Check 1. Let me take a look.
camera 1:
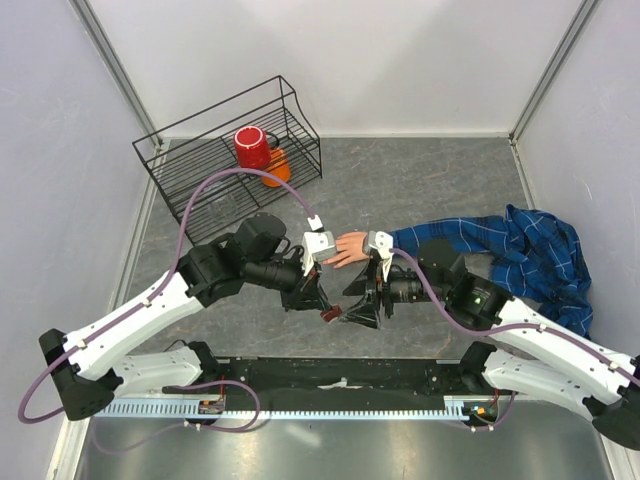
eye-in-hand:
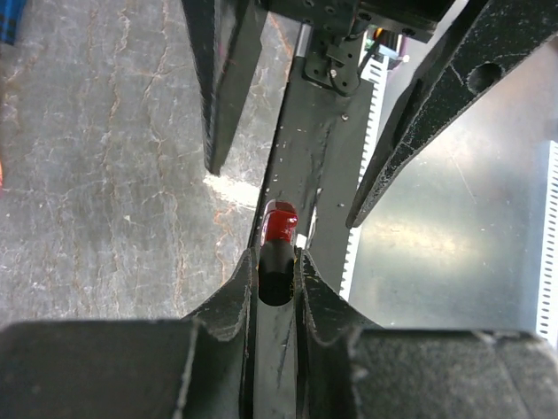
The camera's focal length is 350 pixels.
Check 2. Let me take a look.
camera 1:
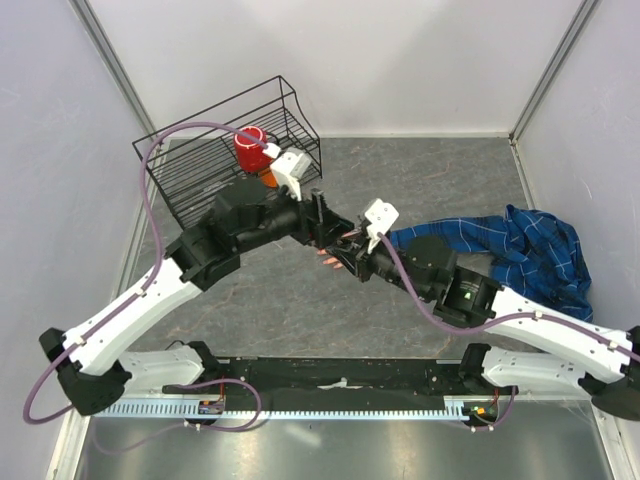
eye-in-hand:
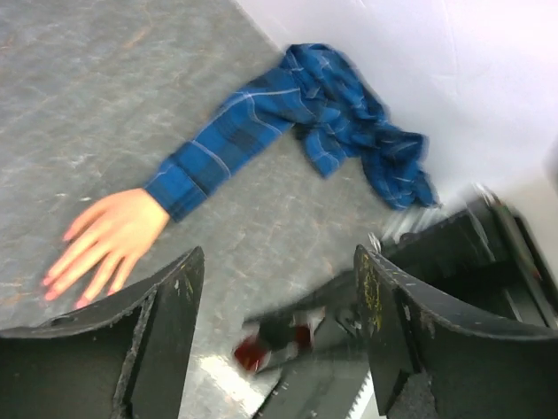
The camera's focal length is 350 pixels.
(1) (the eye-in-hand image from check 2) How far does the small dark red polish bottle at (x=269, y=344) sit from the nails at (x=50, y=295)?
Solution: 339 mm
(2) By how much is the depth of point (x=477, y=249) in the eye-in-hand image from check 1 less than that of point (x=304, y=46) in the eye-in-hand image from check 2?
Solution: 111 mm
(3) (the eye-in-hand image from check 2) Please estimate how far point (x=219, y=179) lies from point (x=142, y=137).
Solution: 138 mm
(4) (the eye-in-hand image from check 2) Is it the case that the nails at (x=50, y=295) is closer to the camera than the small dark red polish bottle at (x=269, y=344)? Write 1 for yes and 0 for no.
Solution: 0
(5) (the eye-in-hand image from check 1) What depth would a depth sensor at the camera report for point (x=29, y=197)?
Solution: 313 mm
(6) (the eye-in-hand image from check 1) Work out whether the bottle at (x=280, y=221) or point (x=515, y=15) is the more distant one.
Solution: The bottle at (x=280, y=221)
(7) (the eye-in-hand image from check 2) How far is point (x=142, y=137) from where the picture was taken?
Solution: 517 mm
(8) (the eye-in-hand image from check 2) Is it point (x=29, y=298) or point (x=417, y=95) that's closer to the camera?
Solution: Point (x=29, y=298)
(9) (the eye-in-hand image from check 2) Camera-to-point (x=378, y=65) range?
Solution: 692 mm
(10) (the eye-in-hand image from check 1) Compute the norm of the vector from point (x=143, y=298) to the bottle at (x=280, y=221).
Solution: 236 mm
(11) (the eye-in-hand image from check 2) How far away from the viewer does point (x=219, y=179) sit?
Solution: 490 mm
